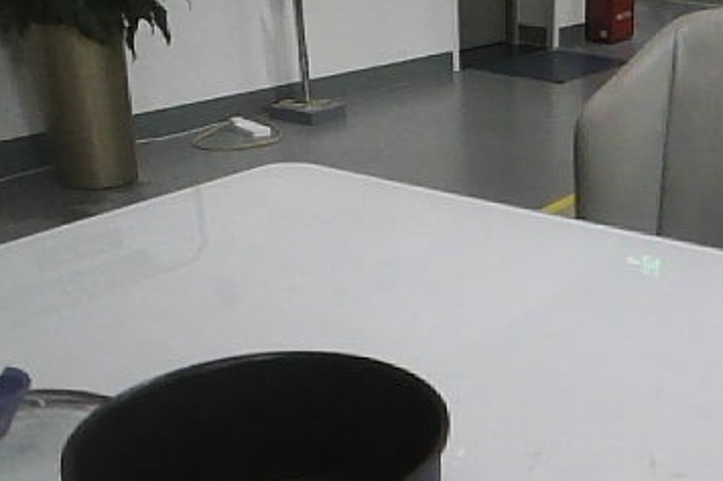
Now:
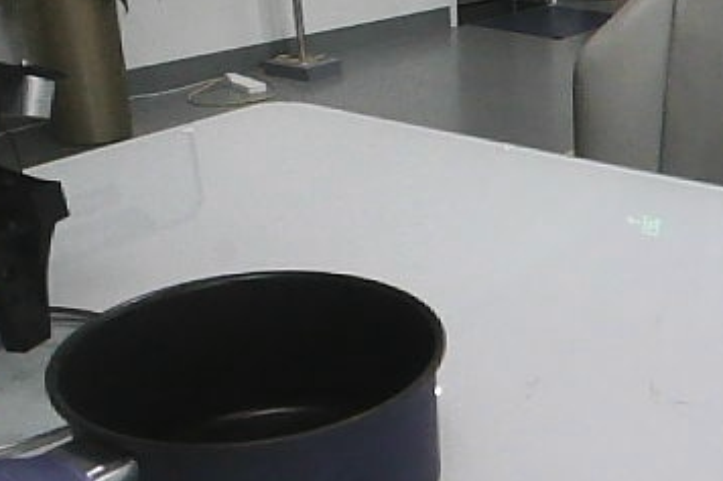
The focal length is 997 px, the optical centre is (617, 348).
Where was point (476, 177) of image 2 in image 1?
[479, 239]
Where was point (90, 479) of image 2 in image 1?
out of view
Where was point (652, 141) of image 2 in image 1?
[652, 195]
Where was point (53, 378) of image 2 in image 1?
[68, 465]
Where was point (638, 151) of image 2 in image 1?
[638, 205]
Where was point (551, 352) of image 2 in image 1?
[552, 421]
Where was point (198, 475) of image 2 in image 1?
out of view
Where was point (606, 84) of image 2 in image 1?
[606, 141]
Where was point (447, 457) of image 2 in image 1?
out of view
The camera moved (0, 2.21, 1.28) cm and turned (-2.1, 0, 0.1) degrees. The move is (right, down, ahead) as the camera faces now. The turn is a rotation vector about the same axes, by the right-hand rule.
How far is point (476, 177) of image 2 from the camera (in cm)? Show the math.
Match in image 1: (479, 239)
Lens distortion: small
Without the rotation = (479, 239) rotated by (2.1, 0, -0.1) degrees = (478, 202)
Shift in y = 202 - 177 = 25 px
Pixels from centre = 202 - 348 = -146 px
Depth = (focal length * move down - pixels from centre * move ahead) / shift = (997 * 2.21 - (-146) * 1.28) / 25 = (2203.37 - (-186.88)) / 25 = 2390.25 / 25 = 95.6 cm
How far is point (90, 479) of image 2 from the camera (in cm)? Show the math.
Match in image 1: out of view, so can't triangulate
Estimated depth ~ 38.7 cm
